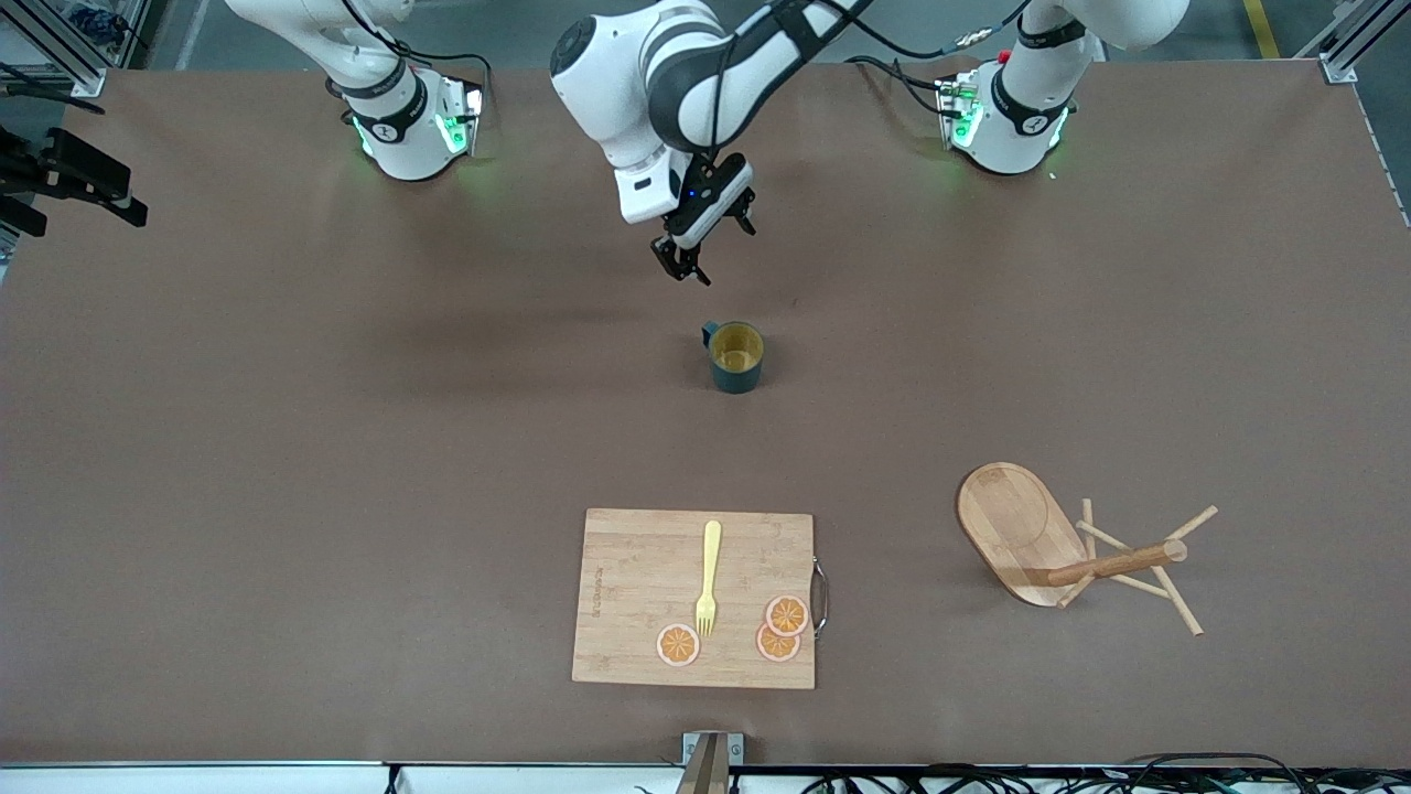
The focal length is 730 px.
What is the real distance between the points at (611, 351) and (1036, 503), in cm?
68.3
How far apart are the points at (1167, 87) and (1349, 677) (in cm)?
101.4
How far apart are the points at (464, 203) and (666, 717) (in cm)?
90.4
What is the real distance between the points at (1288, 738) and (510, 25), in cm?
270.7
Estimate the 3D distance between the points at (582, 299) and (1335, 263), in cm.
124.8
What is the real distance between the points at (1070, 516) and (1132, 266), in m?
0.463
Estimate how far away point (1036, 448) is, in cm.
109.9
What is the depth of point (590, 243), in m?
1.238
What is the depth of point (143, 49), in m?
2.454
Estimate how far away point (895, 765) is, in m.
0.953
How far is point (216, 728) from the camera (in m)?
0.978
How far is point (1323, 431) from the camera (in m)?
1.093
